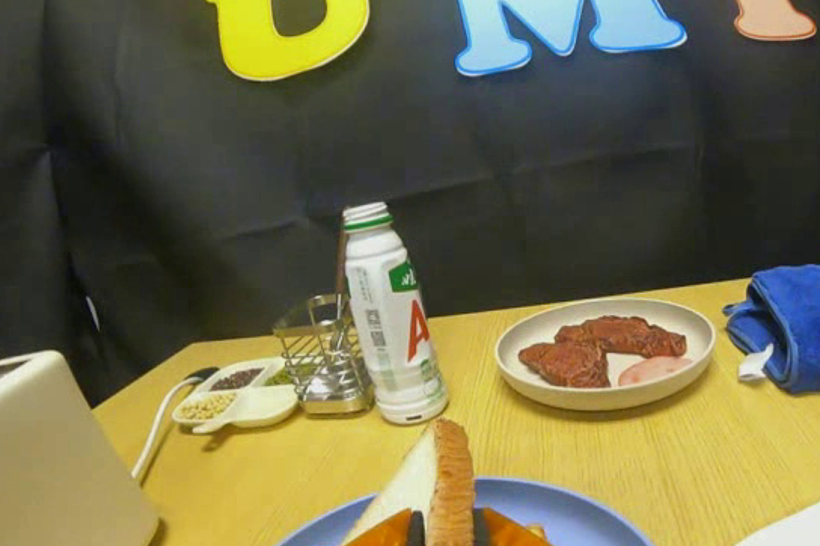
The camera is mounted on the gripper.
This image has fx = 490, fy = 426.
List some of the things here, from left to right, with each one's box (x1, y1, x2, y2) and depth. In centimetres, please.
1. white small tray: [172, 356, 298, 428], 46.9 cm
2. white bottle: [342, 202, 448, 424], 39.4 cm
3. white bowl: [494, 297, 716, 412], 53.1 cm
4. cooked meat: [519, 341, 610, 388], 42.7 cm
5. cooked meat: [555, 317, 687, 357], 45.3 cm

